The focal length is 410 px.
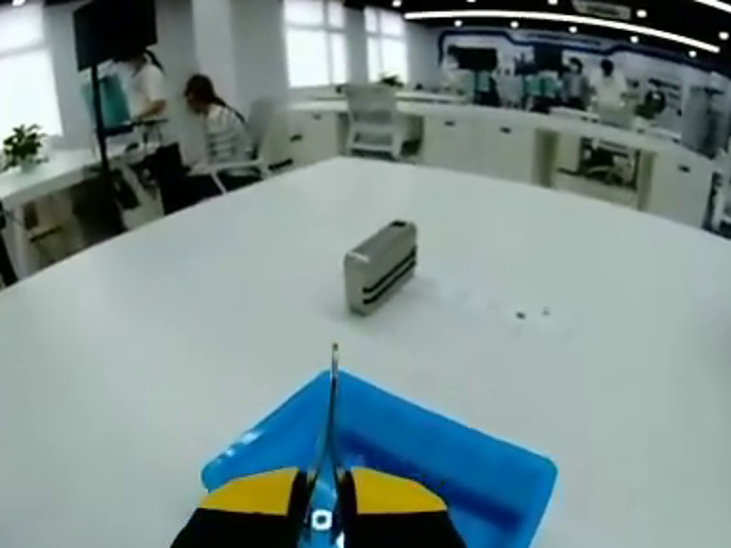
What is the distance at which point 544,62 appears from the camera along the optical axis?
452.8 centimetres

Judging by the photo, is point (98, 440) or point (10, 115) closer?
point (98, 440)

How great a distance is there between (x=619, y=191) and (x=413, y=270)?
4059 mm

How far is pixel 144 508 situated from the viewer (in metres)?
0.209

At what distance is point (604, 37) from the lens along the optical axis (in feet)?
14.061

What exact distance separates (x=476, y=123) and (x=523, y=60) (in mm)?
3711

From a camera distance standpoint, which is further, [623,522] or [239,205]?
[239,205]

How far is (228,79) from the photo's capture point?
359.0 cm

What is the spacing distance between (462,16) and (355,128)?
4105mm

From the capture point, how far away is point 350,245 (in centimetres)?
58.9

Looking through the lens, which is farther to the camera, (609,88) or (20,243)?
(609,88)

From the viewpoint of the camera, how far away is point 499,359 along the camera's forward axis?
356 mm

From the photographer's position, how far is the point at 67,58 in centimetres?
290.5

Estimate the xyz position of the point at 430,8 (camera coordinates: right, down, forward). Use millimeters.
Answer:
(1134, -4141, 5305)

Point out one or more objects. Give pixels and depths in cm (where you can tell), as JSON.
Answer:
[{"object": "container", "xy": [468, 476], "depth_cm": 22.7}, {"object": "tweezers", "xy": [329, 430]}]

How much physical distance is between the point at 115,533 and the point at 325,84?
603.1 centimetres

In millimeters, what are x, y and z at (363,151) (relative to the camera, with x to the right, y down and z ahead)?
(-3, -920, 2955)

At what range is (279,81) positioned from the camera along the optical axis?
406.4 cm
